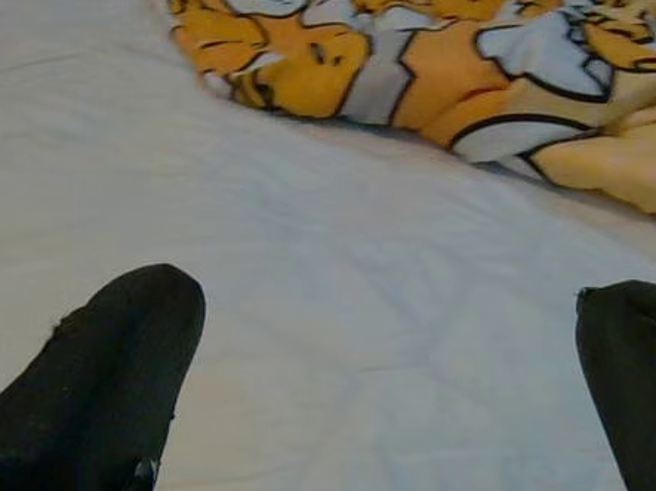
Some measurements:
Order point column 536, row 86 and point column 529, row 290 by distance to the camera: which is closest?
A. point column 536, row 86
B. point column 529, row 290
B
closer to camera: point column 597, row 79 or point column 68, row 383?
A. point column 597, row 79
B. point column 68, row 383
B
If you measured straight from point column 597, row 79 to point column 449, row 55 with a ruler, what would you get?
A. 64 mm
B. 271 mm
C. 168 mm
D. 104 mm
D
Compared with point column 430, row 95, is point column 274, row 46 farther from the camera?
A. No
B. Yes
B
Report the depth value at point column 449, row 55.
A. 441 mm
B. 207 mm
A
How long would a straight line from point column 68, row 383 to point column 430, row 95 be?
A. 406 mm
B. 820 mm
A
